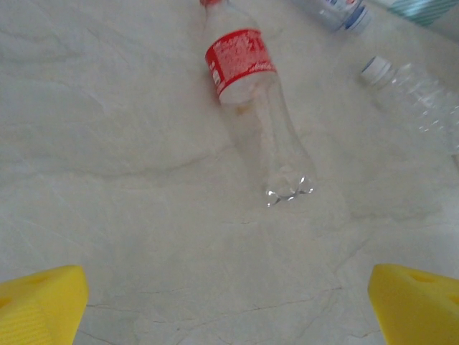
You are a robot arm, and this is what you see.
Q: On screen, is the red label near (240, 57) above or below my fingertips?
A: Above
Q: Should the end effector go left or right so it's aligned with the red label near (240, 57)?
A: Right
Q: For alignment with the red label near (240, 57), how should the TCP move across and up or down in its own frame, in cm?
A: Right: 1.4 cm; up: 5.4 cm
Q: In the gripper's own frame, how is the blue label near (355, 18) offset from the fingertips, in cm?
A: Right: 16.7 cm; up: 9.4 cm; forward: 34.0 cm
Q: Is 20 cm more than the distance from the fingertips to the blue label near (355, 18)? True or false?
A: False
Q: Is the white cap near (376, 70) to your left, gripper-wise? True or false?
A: False
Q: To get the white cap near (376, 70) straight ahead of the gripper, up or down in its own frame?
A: Up
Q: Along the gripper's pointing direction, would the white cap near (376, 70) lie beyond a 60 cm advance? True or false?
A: False
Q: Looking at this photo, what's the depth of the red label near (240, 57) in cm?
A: 26.5 cm
